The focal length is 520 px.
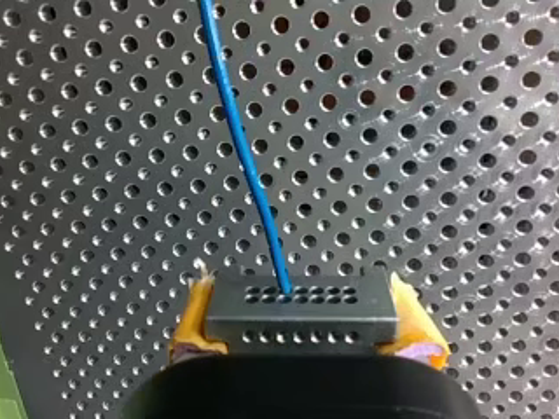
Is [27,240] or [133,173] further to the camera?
[27,240]

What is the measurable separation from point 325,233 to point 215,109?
0.094 meters

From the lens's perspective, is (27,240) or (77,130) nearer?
(77,130)

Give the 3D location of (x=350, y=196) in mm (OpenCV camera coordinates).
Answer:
(40, -7, 296)

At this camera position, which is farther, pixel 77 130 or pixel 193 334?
pixel 77 130

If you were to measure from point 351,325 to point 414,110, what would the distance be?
0.189 meters

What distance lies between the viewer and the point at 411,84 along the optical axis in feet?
0.881

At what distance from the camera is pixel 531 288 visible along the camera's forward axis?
0.994ft

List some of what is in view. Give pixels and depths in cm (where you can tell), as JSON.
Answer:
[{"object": "silver perforated table", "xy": [488, 175], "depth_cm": 28.1}, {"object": "thin blue cable", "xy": [245, 164]}, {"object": "dark grey rectangular connector", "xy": [306, 320], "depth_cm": 11.0}]

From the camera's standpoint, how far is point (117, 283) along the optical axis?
1.114ft

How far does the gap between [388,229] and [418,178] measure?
1.34 inches

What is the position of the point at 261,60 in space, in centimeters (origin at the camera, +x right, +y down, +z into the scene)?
(-0.9, -7.7, 27.4)

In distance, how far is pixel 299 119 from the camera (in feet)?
0.928

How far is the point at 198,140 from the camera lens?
295 millimetres

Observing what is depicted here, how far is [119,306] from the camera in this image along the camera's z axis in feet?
1.136

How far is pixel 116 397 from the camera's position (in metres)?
0.379

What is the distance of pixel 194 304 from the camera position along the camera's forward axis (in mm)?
127

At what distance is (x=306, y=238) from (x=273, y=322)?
20.5cm
